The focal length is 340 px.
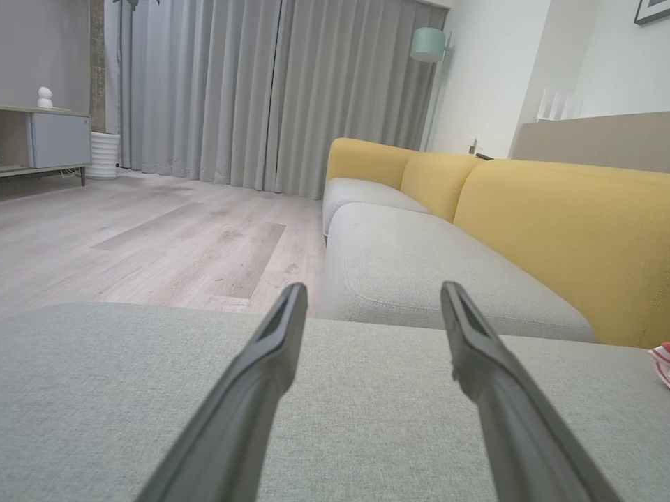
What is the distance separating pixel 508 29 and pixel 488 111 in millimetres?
470

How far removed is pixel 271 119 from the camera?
348.3cm

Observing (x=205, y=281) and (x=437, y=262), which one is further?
(x=205, y=281)

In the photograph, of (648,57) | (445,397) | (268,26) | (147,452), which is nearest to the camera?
(147,452)

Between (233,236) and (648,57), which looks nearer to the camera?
(648,57)

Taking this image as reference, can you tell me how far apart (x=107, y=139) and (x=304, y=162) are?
1.653m

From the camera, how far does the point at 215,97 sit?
3413 mm

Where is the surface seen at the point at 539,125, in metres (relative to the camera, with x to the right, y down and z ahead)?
(0.993, -0.618, 1.577)

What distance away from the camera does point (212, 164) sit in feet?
11.741

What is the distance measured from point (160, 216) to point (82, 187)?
0.847 m

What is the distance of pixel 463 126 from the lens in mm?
2469

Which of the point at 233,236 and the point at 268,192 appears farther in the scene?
the point at 268,192

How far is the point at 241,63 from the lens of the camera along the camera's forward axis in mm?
3334

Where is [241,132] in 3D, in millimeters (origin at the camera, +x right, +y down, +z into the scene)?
(-908, -1171, 3506)

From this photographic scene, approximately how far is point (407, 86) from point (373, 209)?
101.89 inches

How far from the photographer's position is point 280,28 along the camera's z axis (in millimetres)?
3266

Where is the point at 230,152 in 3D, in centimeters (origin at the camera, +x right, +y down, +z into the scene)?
(-103.1, -98.4, 355.6)

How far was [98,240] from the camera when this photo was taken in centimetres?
160.4

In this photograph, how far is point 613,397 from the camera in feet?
1.064

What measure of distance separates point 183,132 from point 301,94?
120.8 centimetres

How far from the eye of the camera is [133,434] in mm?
236

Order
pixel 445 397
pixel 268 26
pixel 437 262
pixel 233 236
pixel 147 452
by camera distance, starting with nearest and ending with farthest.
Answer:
pixel 147 452 → pixel 445 397 → pixel 437 262 → pixel 233 236 → pixel 268 26

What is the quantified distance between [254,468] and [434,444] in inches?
9.03
